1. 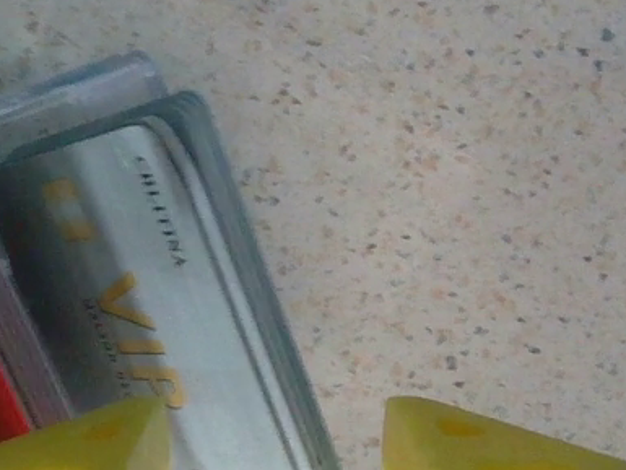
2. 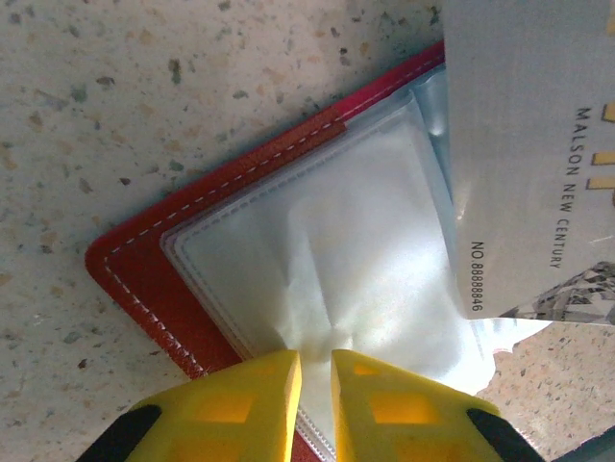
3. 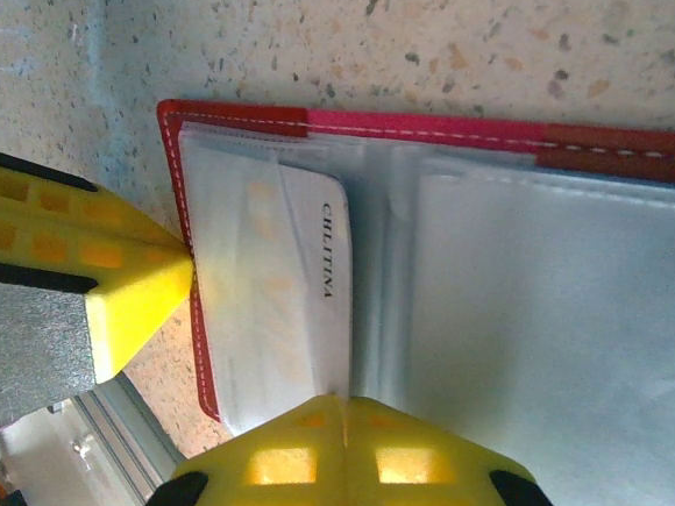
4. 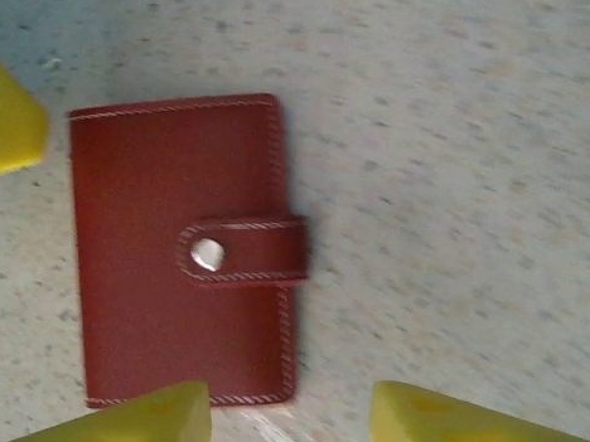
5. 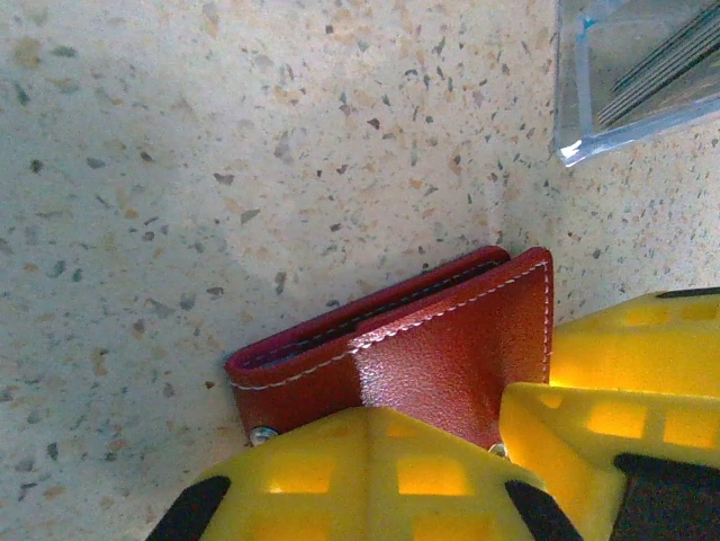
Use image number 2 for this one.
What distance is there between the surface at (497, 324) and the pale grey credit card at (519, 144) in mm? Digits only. 66
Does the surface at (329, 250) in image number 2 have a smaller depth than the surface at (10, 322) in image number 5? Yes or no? no
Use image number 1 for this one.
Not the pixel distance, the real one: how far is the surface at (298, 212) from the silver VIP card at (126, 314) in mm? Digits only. 72
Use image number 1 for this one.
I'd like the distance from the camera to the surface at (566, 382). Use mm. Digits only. 209
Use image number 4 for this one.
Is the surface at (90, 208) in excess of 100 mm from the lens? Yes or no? yes
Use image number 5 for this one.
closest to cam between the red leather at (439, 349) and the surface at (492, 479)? surface at (492, 479)
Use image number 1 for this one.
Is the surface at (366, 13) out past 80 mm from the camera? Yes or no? yes
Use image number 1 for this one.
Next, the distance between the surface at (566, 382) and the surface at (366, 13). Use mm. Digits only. 130
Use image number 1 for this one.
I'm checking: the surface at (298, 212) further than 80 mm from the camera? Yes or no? yes
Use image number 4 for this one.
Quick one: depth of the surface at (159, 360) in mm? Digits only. 166
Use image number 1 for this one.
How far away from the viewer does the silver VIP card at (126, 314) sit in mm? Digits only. 108
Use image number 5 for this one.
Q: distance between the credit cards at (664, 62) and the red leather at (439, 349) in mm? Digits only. 78
